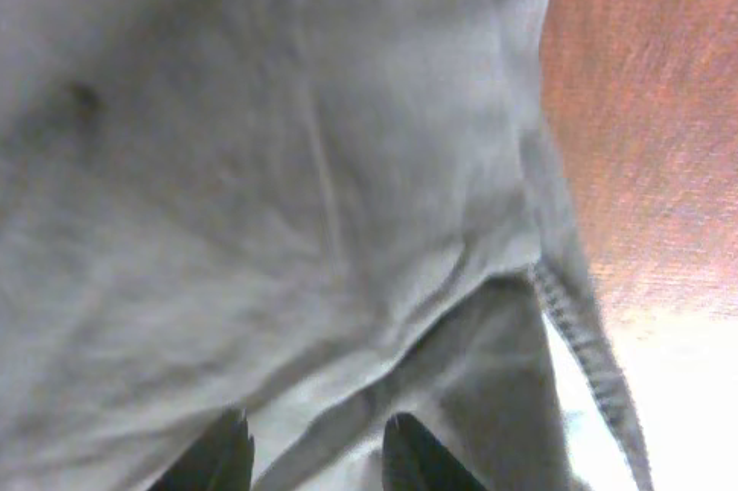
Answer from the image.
(1) how far left right up down to get on the grey cloth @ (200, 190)
Roughly is fine. Reply in plain English.
Solution: Adjust 4 centimetres left and 2 centimetres up.
(2) How far ahead of the fingertips, along the approach axis, is the grey cloth? Roughly is fine. Reply in plain English.
Solution: About 9 centimetres along the axis.
